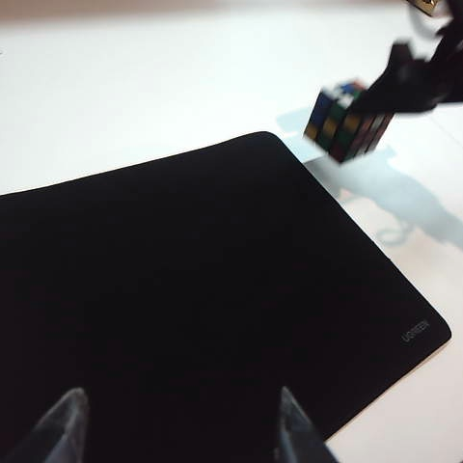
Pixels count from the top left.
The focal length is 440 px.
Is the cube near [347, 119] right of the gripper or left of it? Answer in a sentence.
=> In the photo, the cube near [347, 119] is found to the right of the gripper.
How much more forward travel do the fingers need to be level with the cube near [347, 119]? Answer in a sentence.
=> Along the tool axis, the cube near [347, 119] sits beyond the tool tip by 36.1 centimetres.
